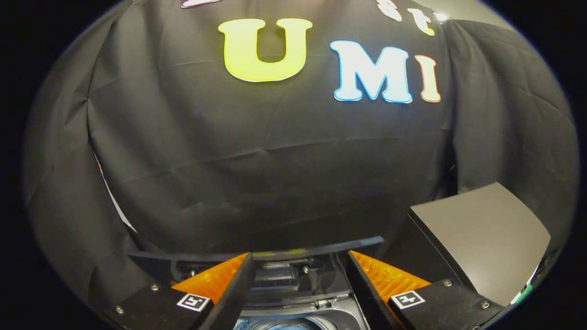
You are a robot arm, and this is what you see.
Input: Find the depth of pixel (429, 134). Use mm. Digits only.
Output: 771
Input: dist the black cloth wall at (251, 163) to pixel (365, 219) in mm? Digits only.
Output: 626
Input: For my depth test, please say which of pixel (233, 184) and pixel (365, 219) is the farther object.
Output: pixel (365, 219)
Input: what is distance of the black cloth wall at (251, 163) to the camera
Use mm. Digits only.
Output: 628
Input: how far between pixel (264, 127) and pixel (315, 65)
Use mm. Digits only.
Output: 300
